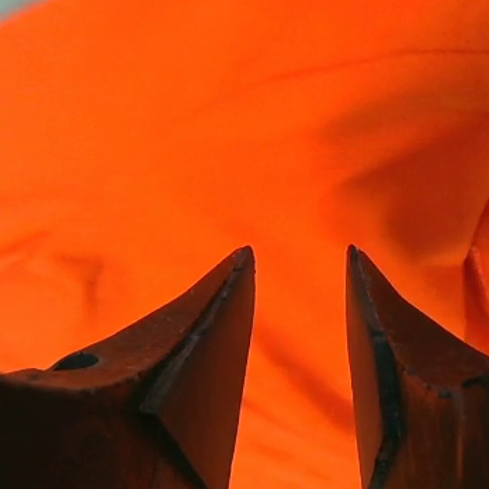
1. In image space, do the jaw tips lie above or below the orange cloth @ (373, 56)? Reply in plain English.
In the picture, the jaw tips are below the orange cloth @ (373, 56).
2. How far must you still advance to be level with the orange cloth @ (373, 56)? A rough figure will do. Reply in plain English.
Something like 49mm.
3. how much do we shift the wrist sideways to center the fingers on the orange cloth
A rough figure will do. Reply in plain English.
Roughly 21mm to the right.
